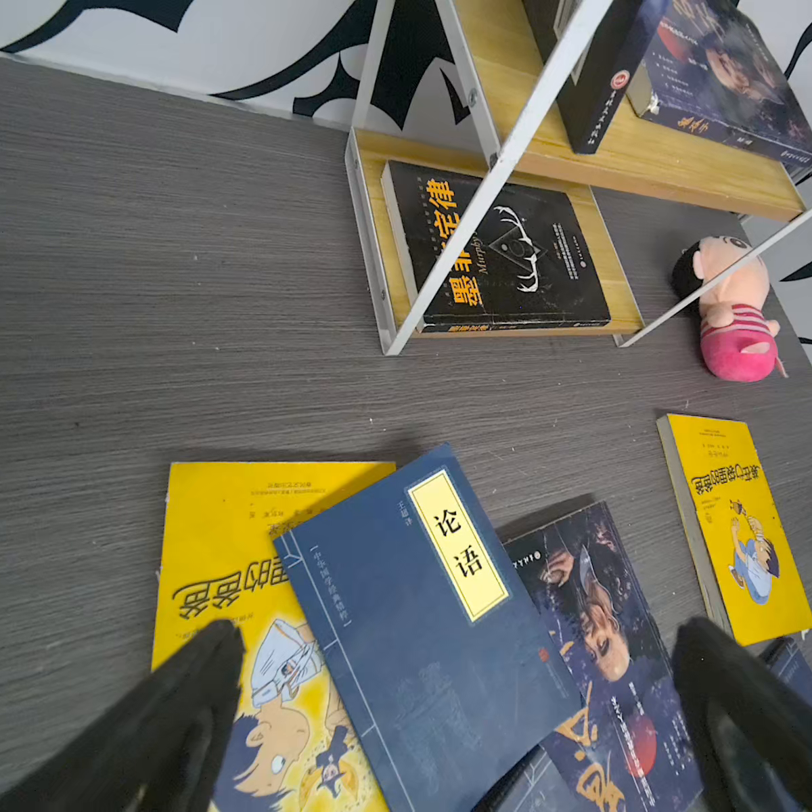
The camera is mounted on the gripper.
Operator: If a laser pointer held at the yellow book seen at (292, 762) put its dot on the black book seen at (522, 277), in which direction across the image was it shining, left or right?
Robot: right
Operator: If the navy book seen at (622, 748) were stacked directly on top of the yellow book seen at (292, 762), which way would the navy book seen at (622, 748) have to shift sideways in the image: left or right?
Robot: left
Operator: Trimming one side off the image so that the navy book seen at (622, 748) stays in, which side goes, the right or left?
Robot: left
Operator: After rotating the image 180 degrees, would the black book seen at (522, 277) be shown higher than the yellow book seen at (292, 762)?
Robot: no
